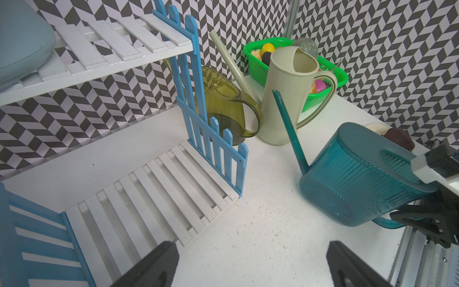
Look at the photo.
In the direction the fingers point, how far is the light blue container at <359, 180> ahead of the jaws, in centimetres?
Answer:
15.9
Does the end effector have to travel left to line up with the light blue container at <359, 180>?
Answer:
no
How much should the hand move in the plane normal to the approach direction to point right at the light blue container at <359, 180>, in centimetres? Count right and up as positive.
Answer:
20.4, -7.9
